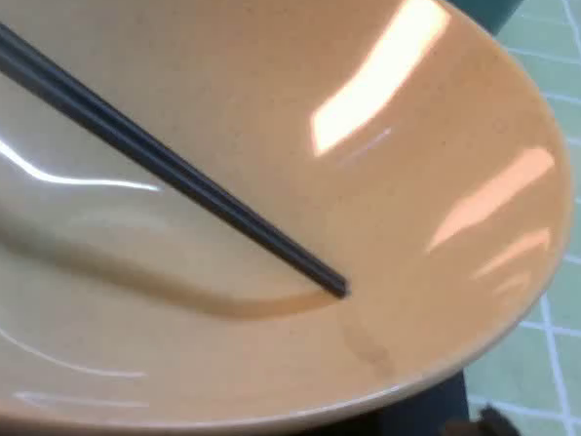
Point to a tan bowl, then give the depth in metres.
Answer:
(90, 176), 0.303 metres

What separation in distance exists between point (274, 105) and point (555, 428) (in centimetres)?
13.8

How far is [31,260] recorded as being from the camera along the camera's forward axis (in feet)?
0.90

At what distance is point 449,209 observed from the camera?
0.808ft

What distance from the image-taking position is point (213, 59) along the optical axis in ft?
1.01

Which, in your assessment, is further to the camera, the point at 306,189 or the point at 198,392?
the point at 306,189

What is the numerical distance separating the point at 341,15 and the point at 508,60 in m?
0.06

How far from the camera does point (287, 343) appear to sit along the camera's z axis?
253 millimetres

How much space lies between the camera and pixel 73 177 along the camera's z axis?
0.30m

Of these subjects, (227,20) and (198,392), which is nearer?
(198,392)

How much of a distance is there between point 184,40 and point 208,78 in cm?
1.6

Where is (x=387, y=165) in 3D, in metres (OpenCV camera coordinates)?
(0.030, -0.016, 0.273)

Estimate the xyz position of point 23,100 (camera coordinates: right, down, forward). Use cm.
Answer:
(-8.8, -3.9, 29.0)

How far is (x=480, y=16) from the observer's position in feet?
1.27

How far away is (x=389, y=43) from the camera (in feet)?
0.92

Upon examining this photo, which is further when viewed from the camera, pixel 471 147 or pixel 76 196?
pixel 76 196

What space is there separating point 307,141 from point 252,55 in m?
0.04

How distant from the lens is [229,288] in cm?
28.1
